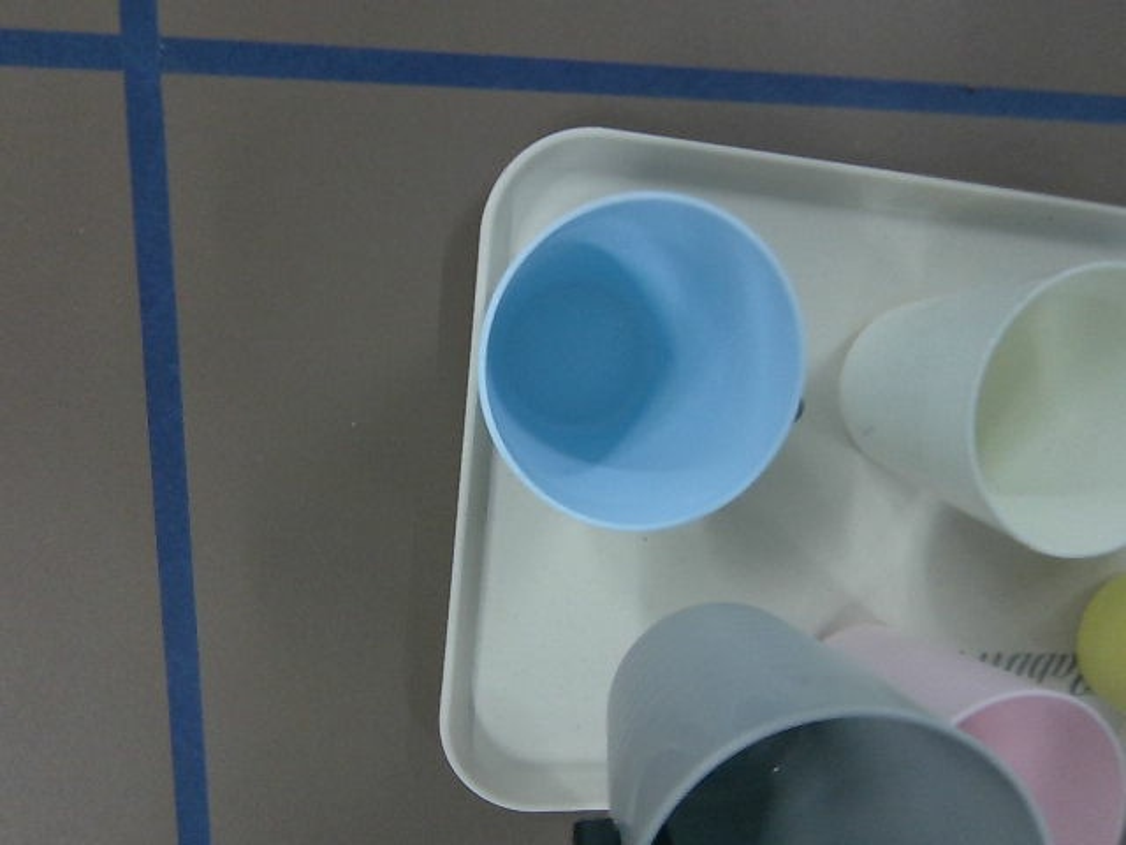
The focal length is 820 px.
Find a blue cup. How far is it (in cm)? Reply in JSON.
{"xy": [643, 360], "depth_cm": 26.8}
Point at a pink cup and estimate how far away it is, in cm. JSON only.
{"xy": [1061, 722], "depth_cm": 23.8}
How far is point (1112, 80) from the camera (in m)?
0.296
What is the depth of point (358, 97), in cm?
24.5
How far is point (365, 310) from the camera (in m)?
0.254
